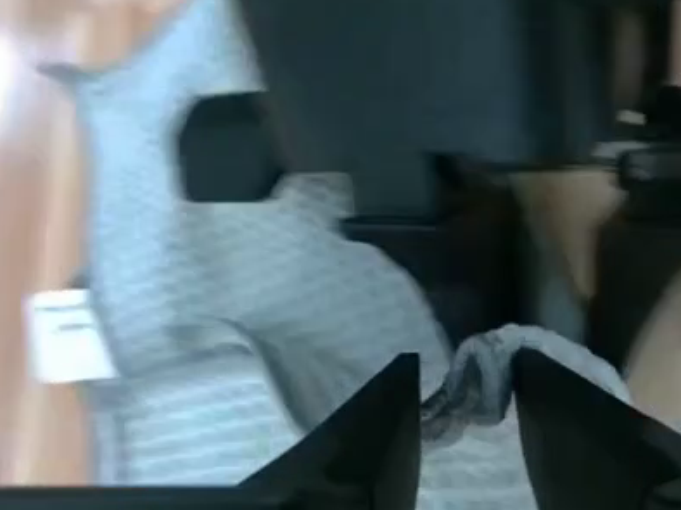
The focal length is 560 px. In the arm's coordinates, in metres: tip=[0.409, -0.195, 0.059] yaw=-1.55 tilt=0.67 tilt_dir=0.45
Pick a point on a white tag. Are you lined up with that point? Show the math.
White tag: at (71, 358)
Where the gripper would land if lowered straight down: (469, 377)
Gap right in the image ~ -0.176 m
Gap up in the image ~ 0.016 m
Image right, in the arm's axes = (cos(yaw), sin(yaw)) = (cos(-1.55), sin(-1.55)) = (0.021, -1.000)
Image up, in the arm's axes = (-sin(yaw), cos(yaw)) = (1.000, 0.021)
Move = gap right * image right + gap up * image up = -0.176 * (0.021, -1.000) + 0.016 * (1.000, 0.021) = (0.012, 0.176) m
New position = tip + move = (0.409, -0.195) + (0.012, 0.176) = (0.421, -0.019) m
Length of the move = sqrt(0.012**2 + 0.176**2) = 0.176 m
Lined up (within 0.02 m)? 0.176 >= 0.02, so no
